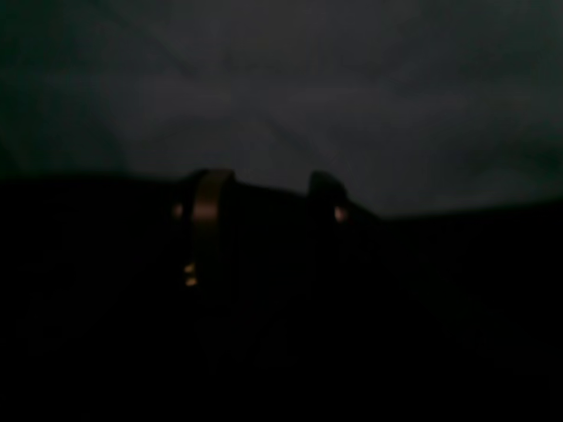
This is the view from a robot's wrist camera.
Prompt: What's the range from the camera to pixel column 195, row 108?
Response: 7.1 inches

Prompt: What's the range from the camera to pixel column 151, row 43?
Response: 7.6 inches

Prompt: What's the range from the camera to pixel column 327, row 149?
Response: 6.2 inches

